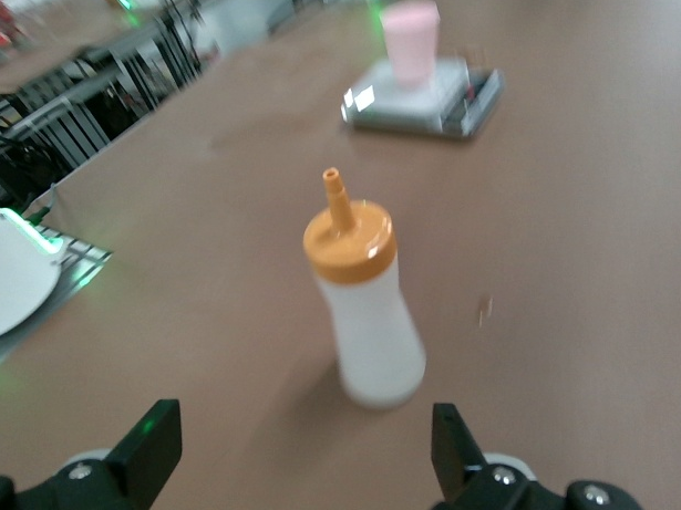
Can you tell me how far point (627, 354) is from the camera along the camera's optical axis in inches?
12.82

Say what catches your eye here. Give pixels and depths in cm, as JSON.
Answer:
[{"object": "bottle", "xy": [363, 292], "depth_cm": 24.6}, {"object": "pink cup", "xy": [410, 41], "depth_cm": 55.3}]

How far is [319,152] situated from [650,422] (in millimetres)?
476

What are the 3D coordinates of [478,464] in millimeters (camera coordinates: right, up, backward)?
(36, -55, -112)

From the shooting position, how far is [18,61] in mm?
1349

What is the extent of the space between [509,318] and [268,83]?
0.645 m

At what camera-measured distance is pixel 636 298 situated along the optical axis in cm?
35.6

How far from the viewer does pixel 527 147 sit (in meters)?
0.519

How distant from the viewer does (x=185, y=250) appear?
1.709ft

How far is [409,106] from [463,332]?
334 millimetres

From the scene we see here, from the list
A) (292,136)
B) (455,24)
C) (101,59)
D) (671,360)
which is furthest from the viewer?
(101,59)

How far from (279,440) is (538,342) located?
0.222 m

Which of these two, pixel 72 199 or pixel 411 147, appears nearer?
pixel 411 147

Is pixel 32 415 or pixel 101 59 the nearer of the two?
pixel 32 415

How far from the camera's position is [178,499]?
32.1 centimetres

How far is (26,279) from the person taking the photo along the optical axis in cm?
48.8

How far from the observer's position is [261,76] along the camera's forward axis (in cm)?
83.4

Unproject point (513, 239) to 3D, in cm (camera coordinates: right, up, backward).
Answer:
(17.2, 1.5, -42.6)
